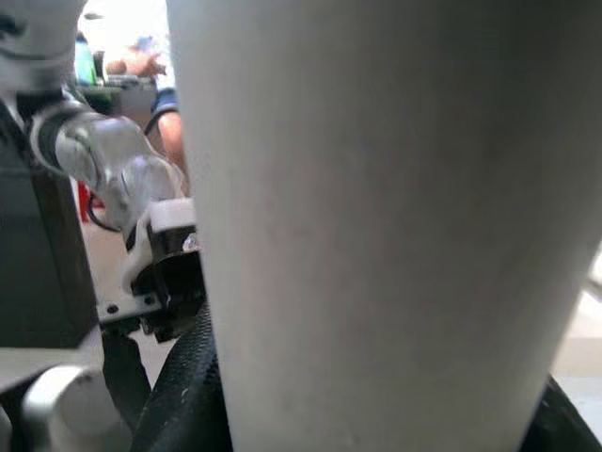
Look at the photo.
<question>Depth ordering question: pixel 45,403 in front of pixel 418,357 relative to the camera? Yes or no?</question>
<answer>no</answer>
<question>Depth ordering question: pixel 63,153 in front of pixel 238,267 relative to the camera? Yes or no?</question>
<answer>no</answer>
<question>Depth ordering question: pixel 483,361 in front of pixel 23,31 relative to the camera? Yes or no?</question>
<answer>yes</answer>
<question>Can you tell how far pixel 204,56 is from the camera? No need to be exact. Reply in plain English.</question>
<answer>From the lens, pixel 204,56 is about 46 mm away.</answer>
<question>Pixel 238,267 and pixel 63,153: distance? No need to be exact. Reply in plain English.</question>
<answer>The segment joining pixel 238,267 and pixel 63,153 has a length of 299 mm.</answer>
